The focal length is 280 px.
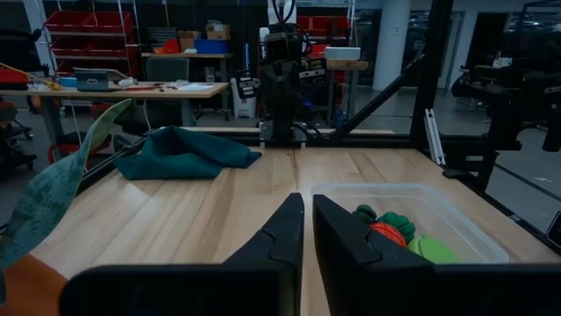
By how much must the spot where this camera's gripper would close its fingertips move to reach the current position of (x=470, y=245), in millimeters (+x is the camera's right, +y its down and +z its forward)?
(192, 71, 192)

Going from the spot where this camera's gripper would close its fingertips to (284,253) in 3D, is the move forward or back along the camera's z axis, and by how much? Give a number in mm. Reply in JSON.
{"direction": "back", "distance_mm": 47}

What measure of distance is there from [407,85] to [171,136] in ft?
2.006

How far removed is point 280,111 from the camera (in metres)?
0.739

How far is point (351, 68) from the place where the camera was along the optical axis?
2.524 m

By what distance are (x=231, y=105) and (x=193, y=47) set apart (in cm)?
115.9

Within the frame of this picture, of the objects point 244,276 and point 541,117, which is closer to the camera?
point 244,276

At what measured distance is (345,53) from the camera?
2.559 metres

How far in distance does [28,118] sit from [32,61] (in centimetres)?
177.3

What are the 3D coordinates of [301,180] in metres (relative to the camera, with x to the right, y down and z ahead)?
(0.038, 0.039, 0.574)

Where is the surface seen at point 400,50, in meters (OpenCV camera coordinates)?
(2.125, -1.989, 5.079)

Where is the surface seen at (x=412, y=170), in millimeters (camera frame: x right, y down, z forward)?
(295, 22, 640)

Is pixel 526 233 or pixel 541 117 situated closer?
pixel 526 233

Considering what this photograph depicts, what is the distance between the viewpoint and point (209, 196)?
502mm

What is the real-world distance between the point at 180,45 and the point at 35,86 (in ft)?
9.407

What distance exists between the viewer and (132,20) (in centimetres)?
475.6

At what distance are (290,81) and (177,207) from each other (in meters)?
0.311

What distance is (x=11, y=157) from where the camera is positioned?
2.900 metres

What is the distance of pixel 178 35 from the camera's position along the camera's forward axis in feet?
15.922

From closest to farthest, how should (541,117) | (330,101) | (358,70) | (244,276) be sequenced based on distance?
(244,276) < (541,117) < (358,70) < (330,101)

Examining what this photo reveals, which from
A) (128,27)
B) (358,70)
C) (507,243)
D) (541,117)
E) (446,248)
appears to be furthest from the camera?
(128,27)

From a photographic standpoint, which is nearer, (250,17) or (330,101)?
(330,101)

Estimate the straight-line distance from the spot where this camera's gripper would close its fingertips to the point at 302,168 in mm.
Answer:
531

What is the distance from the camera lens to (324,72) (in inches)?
22.98

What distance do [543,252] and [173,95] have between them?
229.8 centimetres

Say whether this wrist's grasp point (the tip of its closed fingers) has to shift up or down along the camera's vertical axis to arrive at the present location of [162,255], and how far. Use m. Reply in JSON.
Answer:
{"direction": "down", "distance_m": 0.100}

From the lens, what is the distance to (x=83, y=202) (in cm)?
47.7
